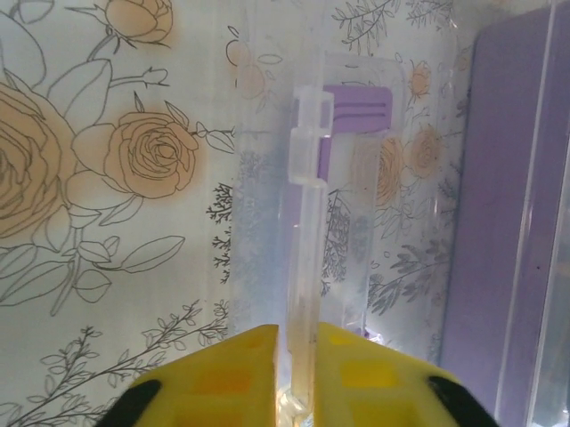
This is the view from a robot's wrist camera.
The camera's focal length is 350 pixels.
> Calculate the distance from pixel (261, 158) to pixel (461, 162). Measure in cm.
about 15.2 cm
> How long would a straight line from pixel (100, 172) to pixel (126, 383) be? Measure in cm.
about 6.6 cm
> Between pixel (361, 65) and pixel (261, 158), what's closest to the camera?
pixel (261, 158)
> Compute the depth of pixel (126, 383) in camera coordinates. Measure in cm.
about 10.8 cm
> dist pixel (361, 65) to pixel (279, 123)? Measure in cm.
about 5.3 cm
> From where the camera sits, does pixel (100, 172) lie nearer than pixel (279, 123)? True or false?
true
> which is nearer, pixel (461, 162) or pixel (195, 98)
pixel (195, 98)
